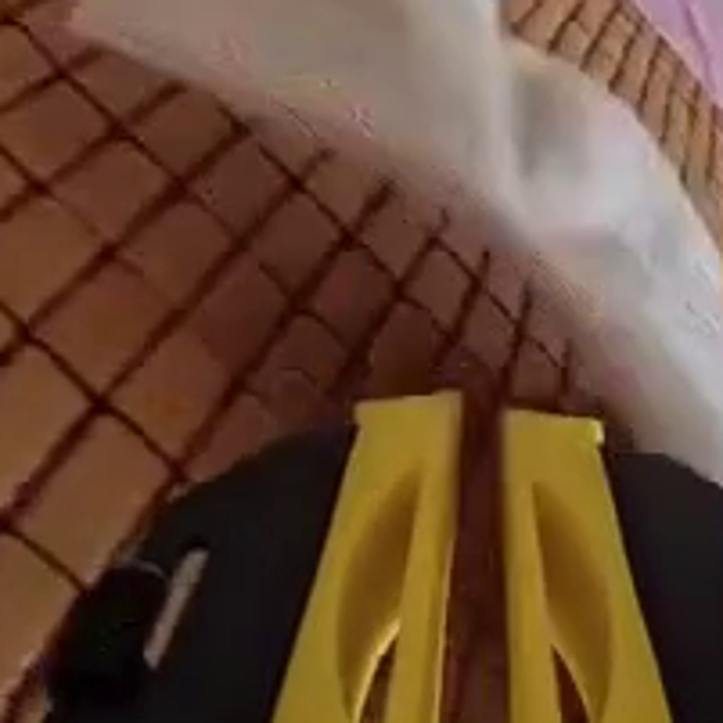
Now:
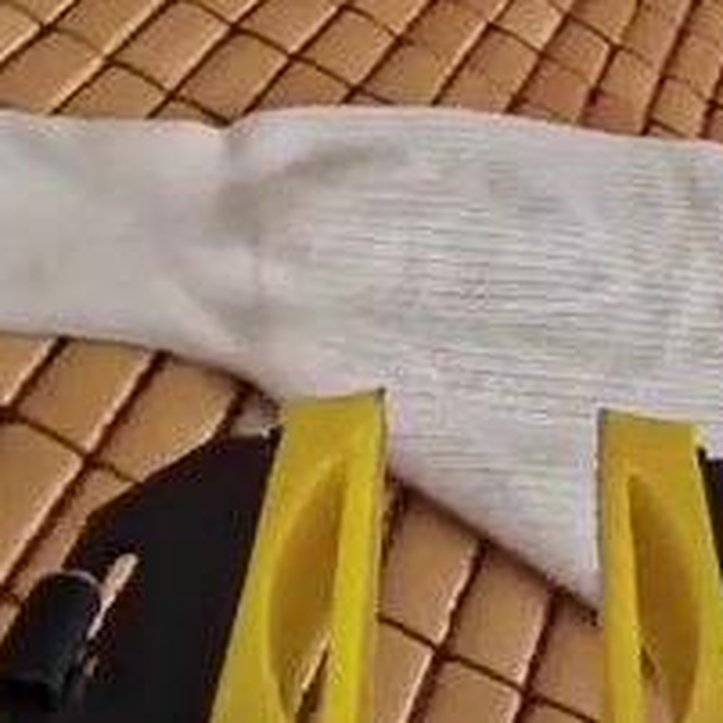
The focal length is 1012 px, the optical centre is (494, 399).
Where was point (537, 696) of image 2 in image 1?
out of view
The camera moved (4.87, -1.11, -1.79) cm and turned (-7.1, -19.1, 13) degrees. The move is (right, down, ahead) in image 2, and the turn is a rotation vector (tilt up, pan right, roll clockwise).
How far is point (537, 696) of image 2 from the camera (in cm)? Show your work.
Same point in image 1: out of view, so can't triangulate
Depth ≈ 25.4 cm
